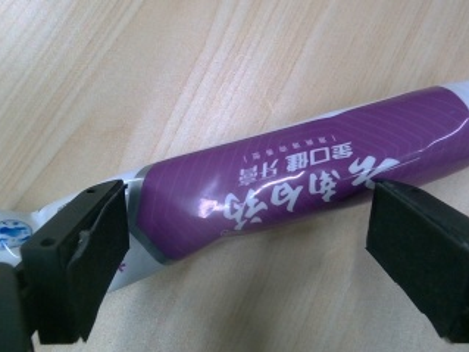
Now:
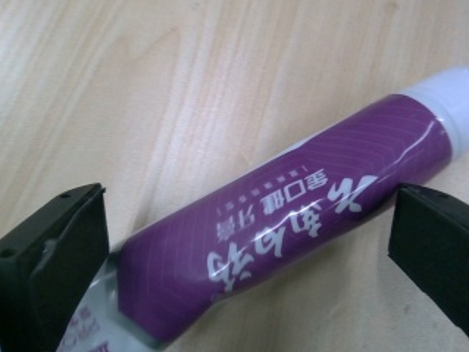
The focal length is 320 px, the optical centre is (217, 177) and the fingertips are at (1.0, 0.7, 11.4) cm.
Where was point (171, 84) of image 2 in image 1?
[209, 28]
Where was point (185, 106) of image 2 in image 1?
[221, 50]
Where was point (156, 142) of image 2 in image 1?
[189, 78]
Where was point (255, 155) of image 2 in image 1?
[279, 104]
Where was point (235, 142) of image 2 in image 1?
[263, 89]
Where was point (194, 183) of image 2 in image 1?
[219, 122]
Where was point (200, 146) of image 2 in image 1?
[229, 89]
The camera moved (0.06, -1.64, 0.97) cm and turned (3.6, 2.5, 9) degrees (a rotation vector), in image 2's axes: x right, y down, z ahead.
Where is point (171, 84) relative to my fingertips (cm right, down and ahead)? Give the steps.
In image 1: (209, 28)
Lens distortion: small
Corrected for the turn = (209, 28) rotated by (-3.6, -2.5, -9) degrees = (174, 55)
Shift in y = 55 - 84 = -29 px
Pixels from centre = 55 - 177 = -122 px
Depth = (focal length · move down - pixels from centre · move ahead) / shift = (320 · (-1.64) - (-122) · 0.97) / (-29) = (-524.8 - (-118.34)) / (-29) = -406.46 / (-29) = 14.0 cm
Right of the camera = (x - centre x) · depth / focal length = (171 - 217) · 14.0 / 320 = -2.0 cm
Down from the camera = (y - centre y) · depth / focal length = (84 - 177) · 14.0 / 320 = -4.1 cm
From the fingertips = (right, down, depth) - fingertips = (-2.0, -4.1, 14.0) - (1.0, 0.7, 11.4) = (-3.0, -4.8, 2.6) cm
Between the fingers? no
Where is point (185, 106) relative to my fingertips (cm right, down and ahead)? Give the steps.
In image 1: (221, 50)
Lens distortion: small
Corrected for the turn = (221, 50) rotated by (-3.6, -2.5, -9) degrees = (189, 74)
Shift in y = 74 - 106 = -32 px
Pixels from centre = 74 - 177 = -103 px
Depth = (focal length · move down - pixels from centre · move ahead) / shift = (320 · (-1.64) - (-103) · 0.97) / (-32) = (-524.8 - (-99.91)) / (-32) = -424.89 / (-32) = 13.3 cm
Right of the camera = (x - centre x) · depth / focal length = (185 - 217) · 13.3 / 320 = -1.3 cm
Down from the camera = (y - centre y) · depth / focal length = (106 - 177) · 13.3 / 320 = -3.0 cm
From the fingertips = (right, down, depth) - fingertips = (-1.3, -3.0, 13.3) - (1.0, 0.7, 11.4) = (-2.3, -3.7, 1.9) cm
Between the fingers? no
